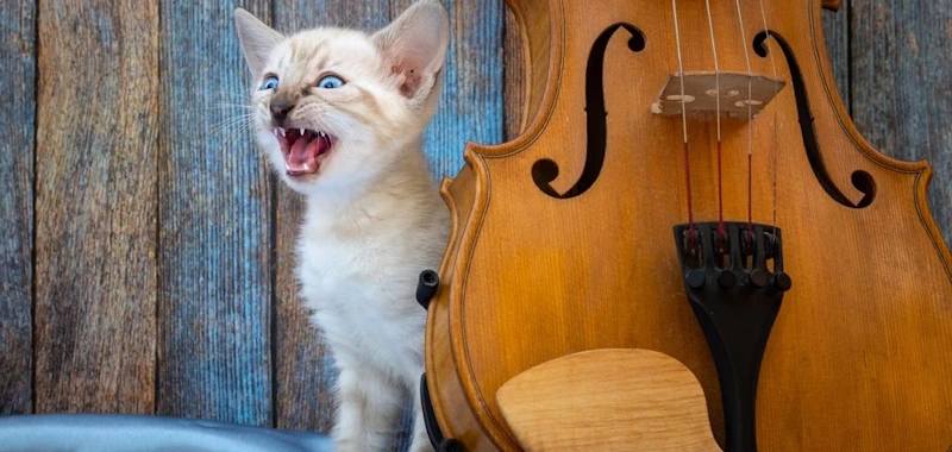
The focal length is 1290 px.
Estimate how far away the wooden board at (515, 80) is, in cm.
62.0
